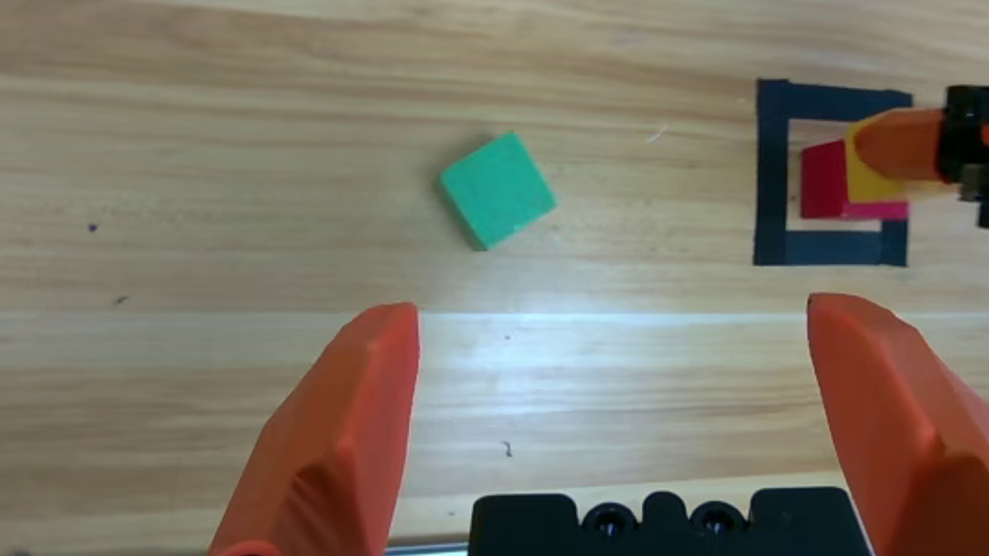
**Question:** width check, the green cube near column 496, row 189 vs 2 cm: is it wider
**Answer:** yes

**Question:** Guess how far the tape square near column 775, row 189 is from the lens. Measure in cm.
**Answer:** 40.3 cm

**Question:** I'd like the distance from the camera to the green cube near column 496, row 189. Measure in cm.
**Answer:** 32.2 cm

